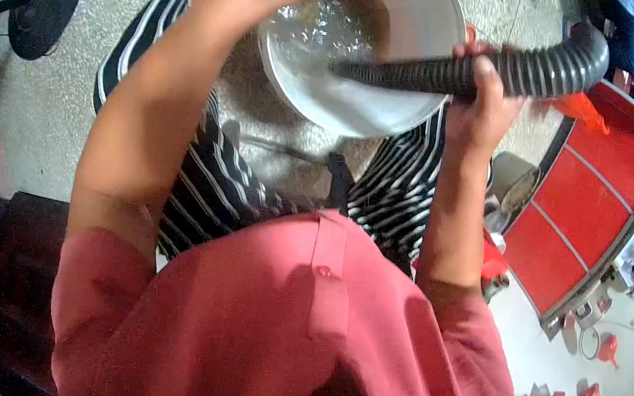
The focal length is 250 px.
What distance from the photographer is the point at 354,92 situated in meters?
0.455

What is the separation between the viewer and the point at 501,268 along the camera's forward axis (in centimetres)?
61.8

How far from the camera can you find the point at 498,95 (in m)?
0.150

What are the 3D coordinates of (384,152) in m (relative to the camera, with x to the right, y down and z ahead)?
(0.148, -0.099, 0.535)

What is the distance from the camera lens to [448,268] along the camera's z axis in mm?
261

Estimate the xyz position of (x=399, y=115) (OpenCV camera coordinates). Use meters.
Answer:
(0.132, -0.132, 0.373)

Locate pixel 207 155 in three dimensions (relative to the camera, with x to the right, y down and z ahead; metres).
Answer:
(-0.113, -0.044, 0.240)

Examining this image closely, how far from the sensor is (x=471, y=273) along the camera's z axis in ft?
0.838

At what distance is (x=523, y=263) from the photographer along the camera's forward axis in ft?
4.789

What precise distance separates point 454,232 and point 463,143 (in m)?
0.100

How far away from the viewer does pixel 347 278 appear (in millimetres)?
212

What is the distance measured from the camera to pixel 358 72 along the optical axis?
473 millimetres

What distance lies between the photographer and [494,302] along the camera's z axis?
1.164 metres
